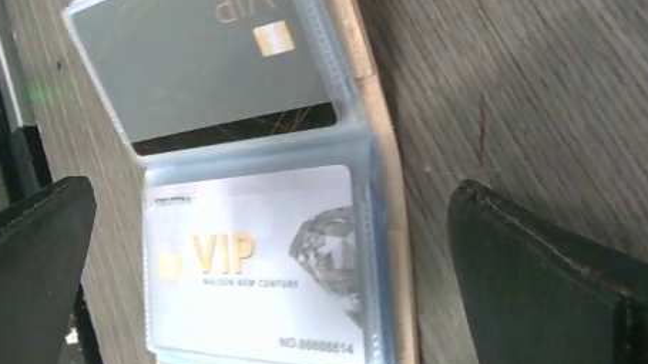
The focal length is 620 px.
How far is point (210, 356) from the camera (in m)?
0.192
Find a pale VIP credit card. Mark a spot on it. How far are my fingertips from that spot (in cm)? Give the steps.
Where the fingertips would meet: pixel (264, 192), depth ~ 14.9 cm
Pale VIP credit card: pixel (252, 252), depth ~ 18.4 cm
Ahead = object depth - fingertip depth = 18.4 - 14.9 = 3.5 cm
Right of the fingertips ~ -0.4 cm
Down from the fingertips ~ 2.2 cm
Total distance = sqrt(ahead**2 + right**2 + down**2) = sqrt(3.5**2 + (-0.4)**2 + 2.2**2) = 4.2 cm
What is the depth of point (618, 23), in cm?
13.4
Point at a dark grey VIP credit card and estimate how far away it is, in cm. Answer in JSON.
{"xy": [194, 41], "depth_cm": 18.0}
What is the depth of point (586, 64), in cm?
13.8
